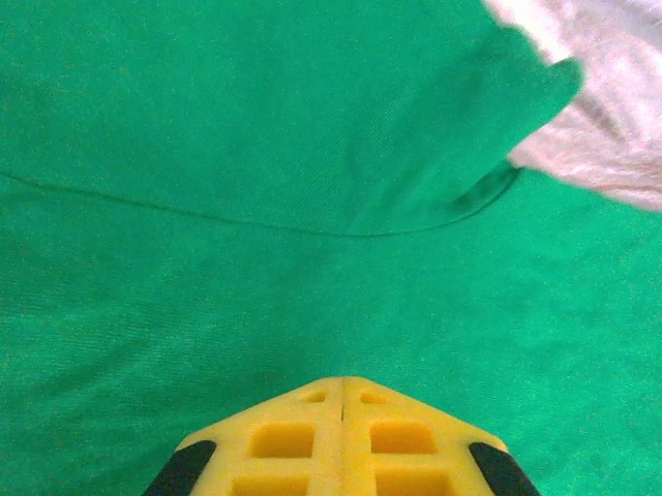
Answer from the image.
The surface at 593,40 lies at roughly 18.2 centimeters from the camera.
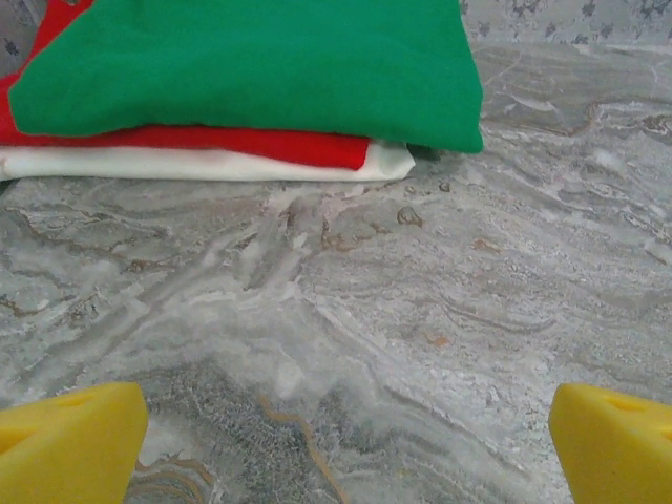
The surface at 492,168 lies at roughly 25.3 centimeters from the camera.
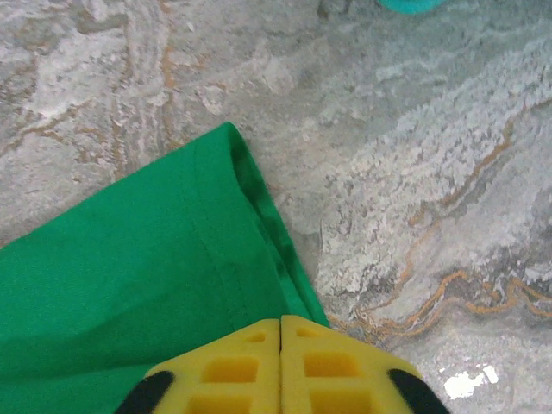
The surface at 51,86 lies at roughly 15.4 centimeters from the camera.
